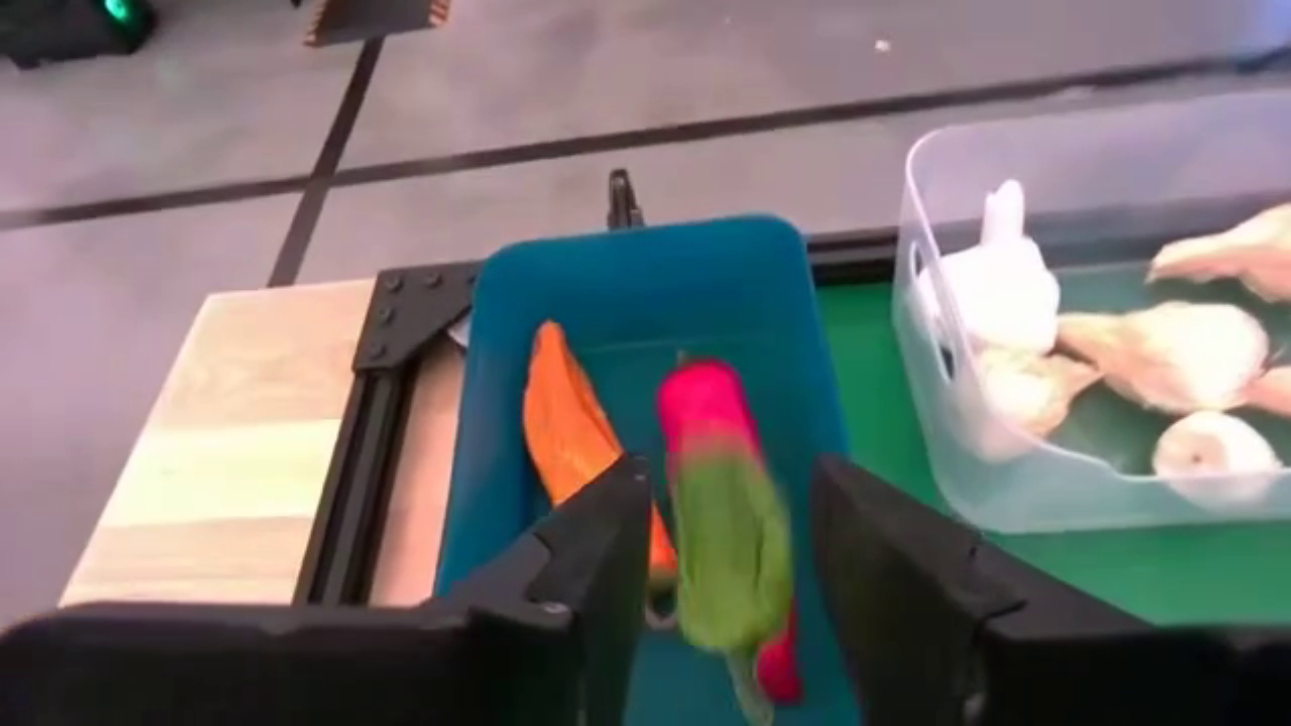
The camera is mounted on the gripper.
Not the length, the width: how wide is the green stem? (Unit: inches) Roughly 1.3 in.
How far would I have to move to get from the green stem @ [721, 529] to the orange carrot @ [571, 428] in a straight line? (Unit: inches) Roughly 3.1 in.
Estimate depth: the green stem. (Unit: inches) Roughly 7.9 in.
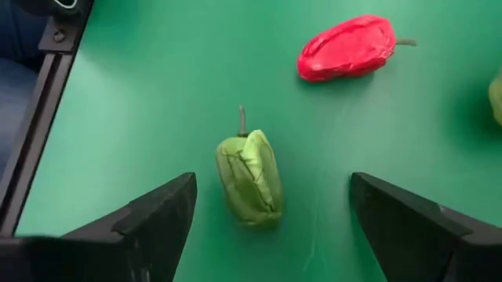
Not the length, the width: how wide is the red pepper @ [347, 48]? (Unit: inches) Roughly 1.0 in.
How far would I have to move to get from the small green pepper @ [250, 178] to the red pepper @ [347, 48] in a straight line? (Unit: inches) Roughly 2.7 in.
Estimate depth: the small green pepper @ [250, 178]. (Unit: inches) Roughly 3.9 in.
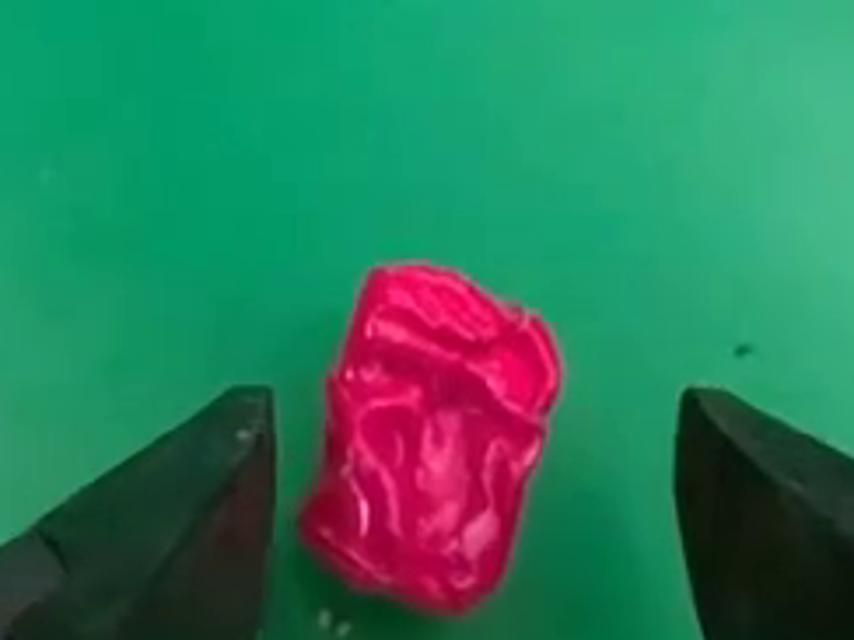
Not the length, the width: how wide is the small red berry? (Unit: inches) Roughly 0.8 in.
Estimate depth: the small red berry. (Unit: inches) Roughly 4.1 in.
